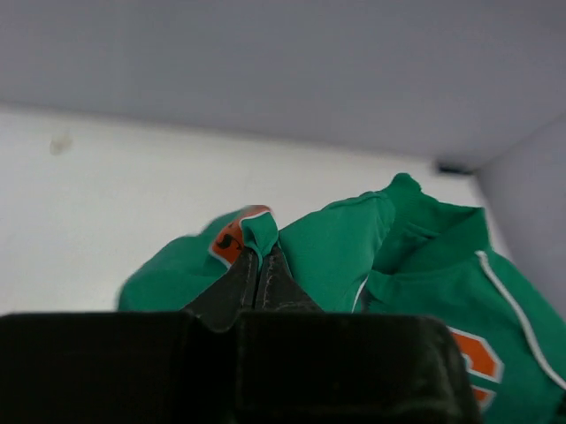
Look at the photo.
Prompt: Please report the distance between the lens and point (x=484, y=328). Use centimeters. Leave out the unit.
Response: 27.0

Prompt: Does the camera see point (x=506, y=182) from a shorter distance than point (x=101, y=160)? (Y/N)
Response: N

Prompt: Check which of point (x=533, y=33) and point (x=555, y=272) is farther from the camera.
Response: point (x=555, y=272)

